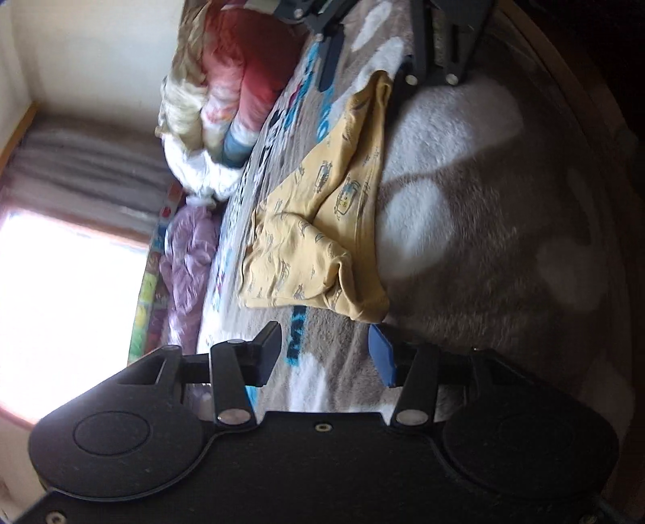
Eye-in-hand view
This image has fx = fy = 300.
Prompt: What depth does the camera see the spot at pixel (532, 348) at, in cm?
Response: Roughly 7.5 cm.

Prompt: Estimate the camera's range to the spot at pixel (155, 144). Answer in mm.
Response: Roughly 1810 mm.

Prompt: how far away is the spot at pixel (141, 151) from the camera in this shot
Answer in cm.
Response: Roughly 173.2 cm.

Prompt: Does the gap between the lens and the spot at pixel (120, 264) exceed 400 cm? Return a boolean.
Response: False

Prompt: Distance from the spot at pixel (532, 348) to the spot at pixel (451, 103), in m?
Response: Roughly 0.123 m.

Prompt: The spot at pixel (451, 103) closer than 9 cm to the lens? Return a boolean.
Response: False

